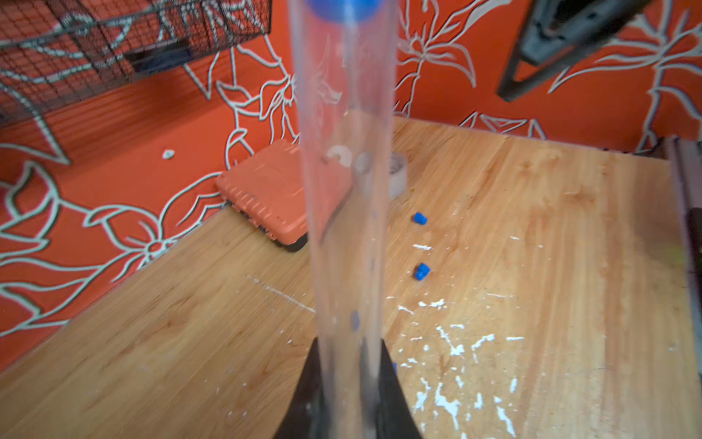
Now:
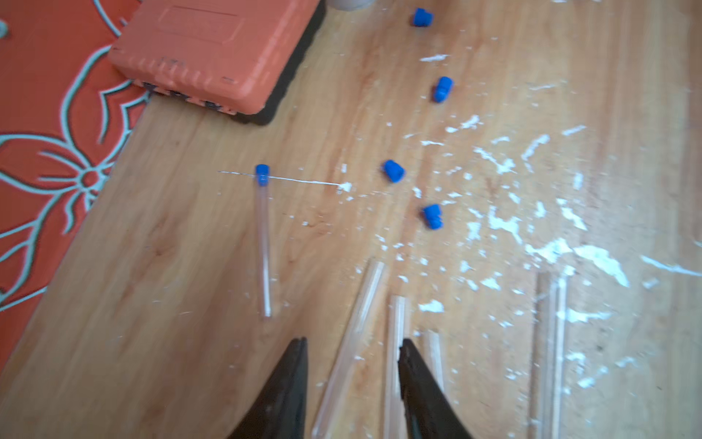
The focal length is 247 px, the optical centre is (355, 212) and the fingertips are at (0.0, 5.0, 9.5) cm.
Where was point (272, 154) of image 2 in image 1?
[288, 275]
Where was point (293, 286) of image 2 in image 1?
[257, 397]
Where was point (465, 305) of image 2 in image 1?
out of view
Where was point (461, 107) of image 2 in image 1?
[434, 289]
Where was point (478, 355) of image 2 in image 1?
out of view
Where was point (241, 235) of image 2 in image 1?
[237, 333]
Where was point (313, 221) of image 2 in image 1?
[296, 342]
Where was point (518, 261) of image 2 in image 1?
out of view
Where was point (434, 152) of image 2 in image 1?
[405, 317]
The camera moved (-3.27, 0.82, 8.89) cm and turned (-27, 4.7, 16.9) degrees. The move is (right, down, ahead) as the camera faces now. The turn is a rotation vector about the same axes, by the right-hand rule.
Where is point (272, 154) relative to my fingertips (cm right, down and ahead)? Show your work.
Same point in image 1: (288, 275)
Lens distortion: small, but non-square pixels can throw off triangulation
Estimated depth ≈ 30.3 cm
Right of the camera ≈ -10.1 cm
Down from the camera ≈ -6.7 cm
Offset = (right, down, depth) − fingertips = (-10.1, -6.7, 30.3) − (0.0, 5.0, 9.5) = (-10.1, -11.7, 20.8) cm
Is that point where the fingertips would close? no
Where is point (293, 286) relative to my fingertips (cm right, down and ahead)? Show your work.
Same point in image 1: (257, 397)
Lens distortion: small, but non-square pixels can throw off triangulation
Estimated depth ≈ 25.2 cm
Right of the camera ≈ -6.3 cm
Down from the camera ≈ 7.1 cm
Offset = (right, down, depth) − fingertips = (-6.3, 7.1, 25.2) − (0.0, 5.0, 9.5) = (-6.3, 2.1, 15.7) cm
Is that point where the fingertips would close? no
